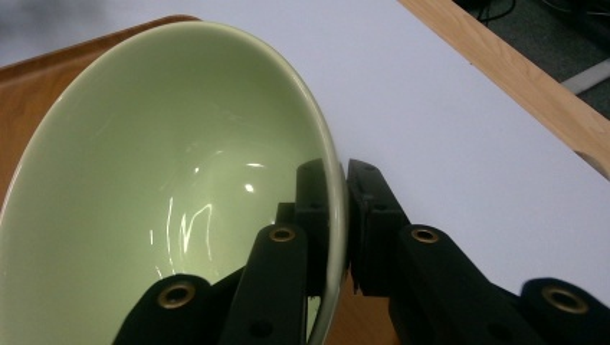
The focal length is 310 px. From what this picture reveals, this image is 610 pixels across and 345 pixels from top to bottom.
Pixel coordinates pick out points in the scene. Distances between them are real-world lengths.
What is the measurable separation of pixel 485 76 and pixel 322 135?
1.088 ft

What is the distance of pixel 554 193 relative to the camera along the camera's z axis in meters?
0.273

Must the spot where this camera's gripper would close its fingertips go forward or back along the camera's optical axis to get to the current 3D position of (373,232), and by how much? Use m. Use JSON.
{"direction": "back", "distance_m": 0.037}

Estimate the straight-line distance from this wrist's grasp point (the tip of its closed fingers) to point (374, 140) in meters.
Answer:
0.189

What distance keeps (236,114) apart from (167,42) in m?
0.047

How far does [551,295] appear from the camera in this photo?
5.7cm

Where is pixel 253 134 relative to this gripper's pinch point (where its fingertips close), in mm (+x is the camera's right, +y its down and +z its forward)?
(-35, -26, 51)

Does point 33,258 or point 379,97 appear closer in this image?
point 33,258

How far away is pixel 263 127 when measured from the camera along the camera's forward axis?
15.7 cm

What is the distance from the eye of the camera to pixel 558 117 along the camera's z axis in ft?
1.118

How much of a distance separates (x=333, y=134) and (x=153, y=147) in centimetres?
16.6

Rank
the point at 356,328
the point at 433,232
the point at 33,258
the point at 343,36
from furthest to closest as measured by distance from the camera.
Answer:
the point at 343,36, the point at 356,328, the point at 33,258, the point at 433,232

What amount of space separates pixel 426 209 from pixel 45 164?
24.7cm

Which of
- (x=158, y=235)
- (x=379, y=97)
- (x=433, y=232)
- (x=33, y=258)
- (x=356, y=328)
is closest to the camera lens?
(x=433, y=232)

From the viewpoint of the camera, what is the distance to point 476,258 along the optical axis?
0.788 ft

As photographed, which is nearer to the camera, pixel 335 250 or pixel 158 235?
pixel 335 250

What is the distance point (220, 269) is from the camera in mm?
166

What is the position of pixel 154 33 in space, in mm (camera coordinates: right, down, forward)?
(-56, -52, 117)

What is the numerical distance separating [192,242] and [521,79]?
40.1 centimetres

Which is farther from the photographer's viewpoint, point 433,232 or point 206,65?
point 206,65

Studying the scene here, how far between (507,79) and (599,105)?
1236 mm

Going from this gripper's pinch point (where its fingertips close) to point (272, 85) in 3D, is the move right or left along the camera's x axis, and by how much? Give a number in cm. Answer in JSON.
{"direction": "left", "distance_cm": 2.1}

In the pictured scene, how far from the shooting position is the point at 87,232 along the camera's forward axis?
14.6 centimetres

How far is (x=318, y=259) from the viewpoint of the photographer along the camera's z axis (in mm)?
78

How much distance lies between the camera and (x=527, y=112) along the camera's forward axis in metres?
0.318

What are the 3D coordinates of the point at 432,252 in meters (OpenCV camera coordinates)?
(0.026, 0.017, 0.064)

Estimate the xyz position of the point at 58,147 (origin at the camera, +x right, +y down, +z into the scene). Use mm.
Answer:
(-104, -10, 131)
